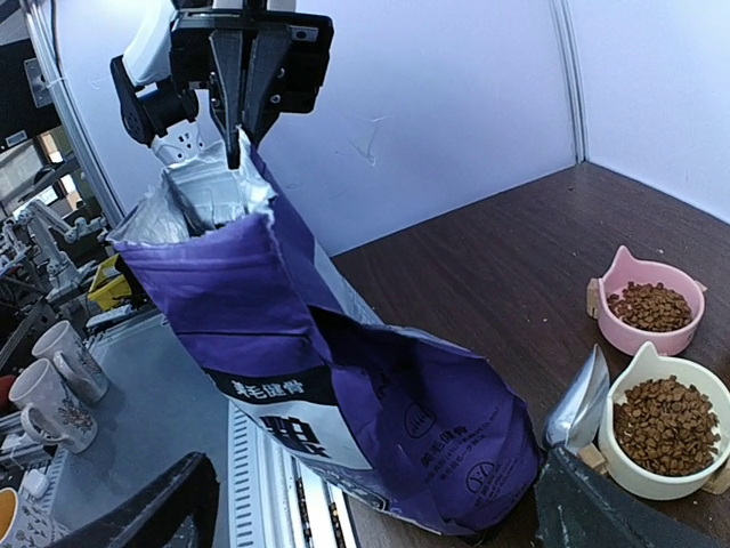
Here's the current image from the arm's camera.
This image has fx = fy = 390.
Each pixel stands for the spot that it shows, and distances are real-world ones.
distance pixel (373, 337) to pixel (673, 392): 29.7 cm
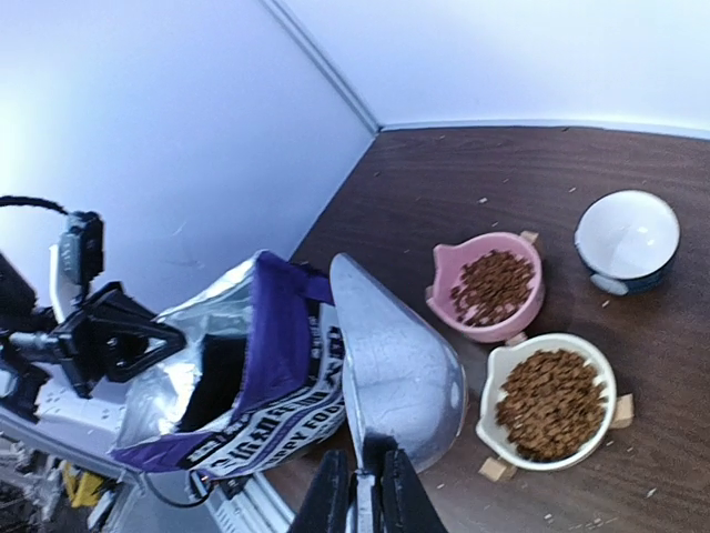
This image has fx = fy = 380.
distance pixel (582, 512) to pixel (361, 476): 32.4 cm
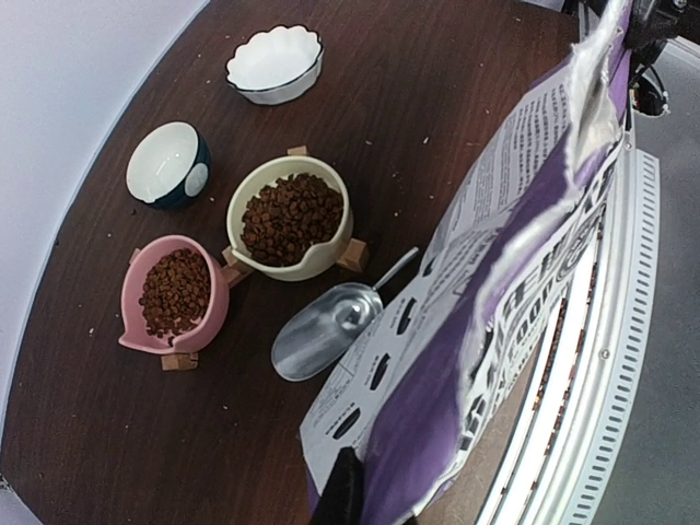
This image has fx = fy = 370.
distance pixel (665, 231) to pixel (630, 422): 23.3 cm
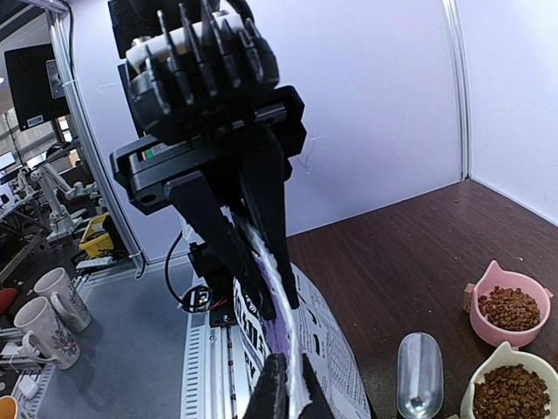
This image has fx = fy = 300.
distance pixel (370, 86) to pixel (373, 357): 60.5 cm
